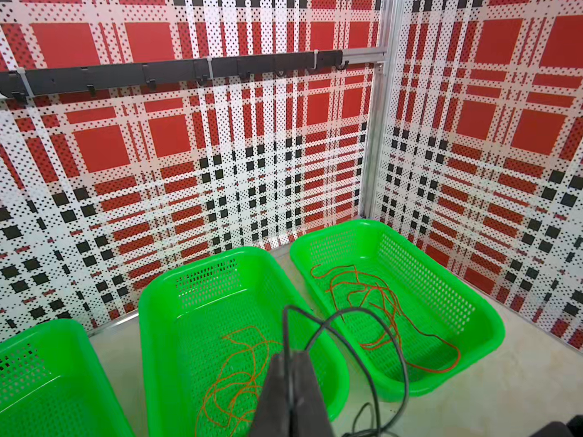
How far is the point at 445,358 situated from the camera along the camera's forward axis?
0.515m

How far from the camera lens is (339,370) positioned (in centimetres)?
41.5

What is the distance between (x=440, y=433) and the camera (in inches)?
17.06

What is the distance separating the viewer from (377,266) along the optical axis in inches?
28.21

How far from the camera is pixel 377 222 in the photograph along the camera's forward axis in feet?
2.345

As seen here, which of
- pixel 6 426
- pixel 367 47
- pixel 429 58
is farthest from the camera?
pixel 367 47

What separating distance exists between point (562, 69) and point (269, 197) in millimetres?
623

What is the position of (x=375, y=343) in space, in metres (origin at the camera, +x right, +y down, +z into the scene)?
(0.159, 0.223, 0.546)

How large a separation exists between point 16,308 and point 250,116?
22.44 inches

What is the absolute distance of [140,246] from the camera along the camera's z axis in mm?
610

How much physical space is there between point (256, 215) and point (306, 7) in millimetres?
462

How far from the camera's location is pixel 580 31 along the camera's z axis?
45.3cm

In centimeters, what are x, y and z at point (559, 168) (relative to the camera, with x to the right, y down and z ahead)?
(50.3, -8.8, 52.9)

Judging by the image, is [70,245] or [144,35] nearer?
[144,35]

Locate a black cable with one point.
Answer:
[396, 353]

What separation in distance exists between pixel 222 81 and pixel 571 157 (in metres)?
0.664

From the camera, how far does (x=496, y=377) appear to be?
0.499m

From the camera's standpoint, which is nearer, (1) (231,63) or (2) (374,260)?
(1) (231,63)
